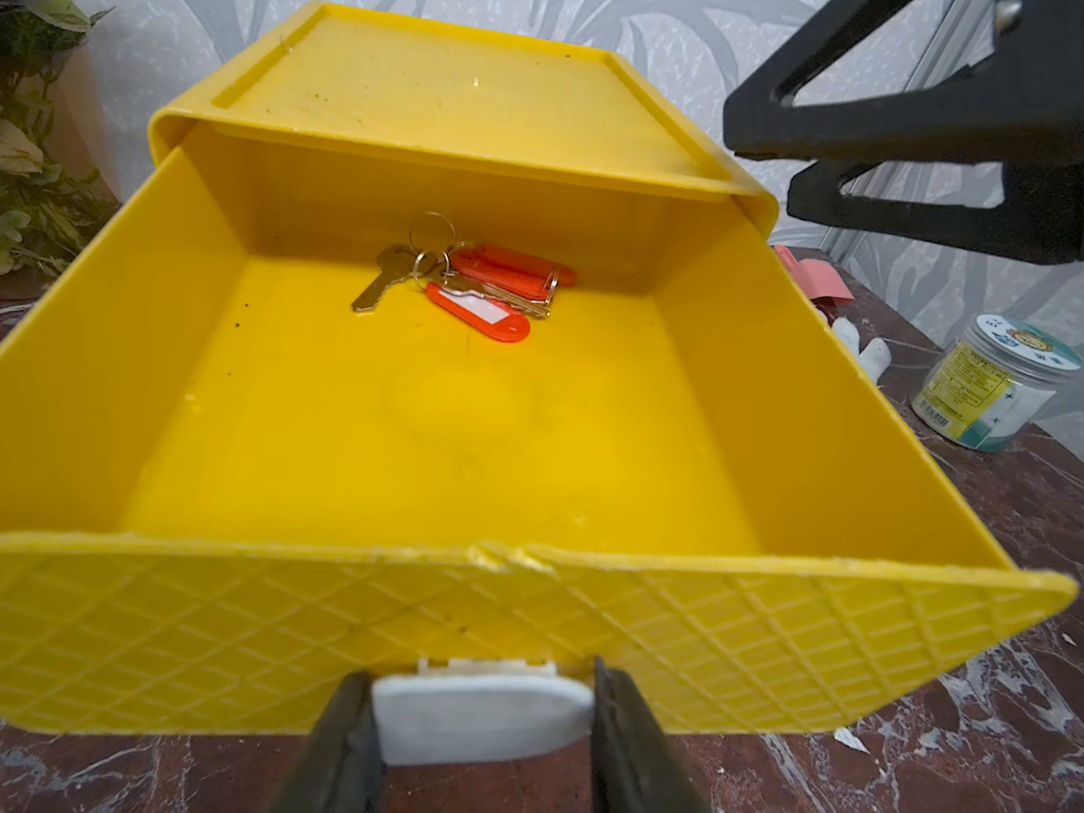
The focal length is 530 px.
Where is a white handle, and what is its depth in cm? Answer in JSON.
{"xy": [483, 716], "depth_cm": 8.3}
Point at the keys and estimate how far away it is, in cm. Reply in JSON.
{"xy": [471, 285], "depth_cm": 21.6}
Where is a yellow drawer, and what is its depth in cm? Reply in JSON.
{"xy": [428, 435], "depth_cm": 17.0}
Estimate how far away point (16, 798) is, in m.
0.212
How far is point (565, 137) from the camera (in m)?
0.194
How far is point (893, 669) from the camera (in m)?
0.100
